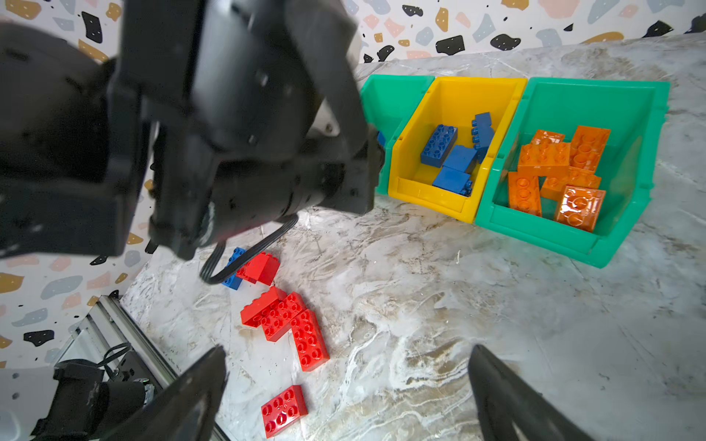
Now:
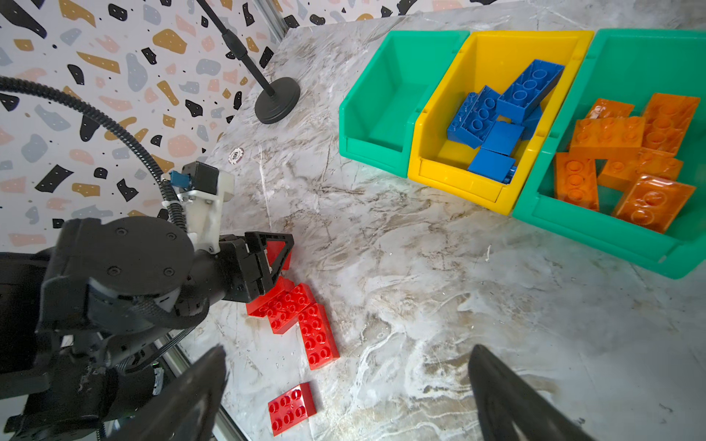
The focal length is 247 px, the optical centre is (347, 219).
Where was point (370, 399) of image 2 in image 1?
[358, 395]
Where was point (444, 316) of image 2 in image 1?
[422, 314]
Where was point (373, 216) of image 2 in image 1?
[359, 229]
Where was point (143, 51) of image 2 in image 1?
hidden
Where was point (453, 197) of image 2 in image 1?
[427, 211]
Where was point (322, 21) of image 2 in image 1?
hidden
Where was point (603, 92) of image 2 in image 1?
[540, 125]
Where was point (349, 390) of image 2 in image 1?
[339, 389]
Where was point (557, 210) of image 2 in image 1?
[510, 216]
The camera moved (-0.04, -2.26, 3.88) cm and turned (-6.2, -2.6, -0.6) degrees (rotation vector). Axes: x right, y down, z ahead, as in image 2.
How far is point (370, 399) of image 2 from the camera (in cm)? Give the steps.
In image 1: (358, 395)
Lens distortion: small, but non-square pixels can throw off triangulation
Estimated depth ~ 26.7 cm
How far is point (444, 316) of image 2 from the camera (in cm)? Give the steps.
In image 1: (422, 314)
Lens distortion: small
Corrected for the turn = (422, 314) rotated by (6.2, 2.6, 0.6) degrees = (431, 286)
Disparity in y = 286 - 316 = -30 px
Pixels from centre = 286 - 219 = 67 px
Depth = (focal length * move down - pixels from centre * move ahead) / disparity = (247 * (-2.26) - 67 * 3.88) / (-30) = (-558.22 - 259.96) / (-30) = -818.18 / (-30) = 27.3 cm
